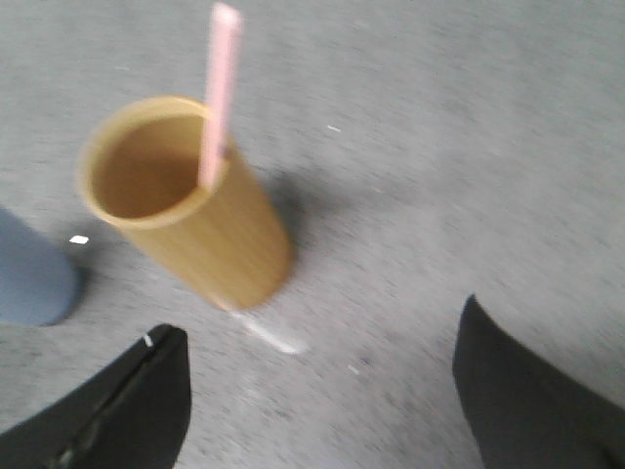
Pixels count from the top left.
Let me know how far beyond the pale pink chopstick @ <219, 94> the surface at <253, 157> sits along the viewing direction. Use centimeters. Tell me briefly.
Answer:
Estimated 20.1 cm.
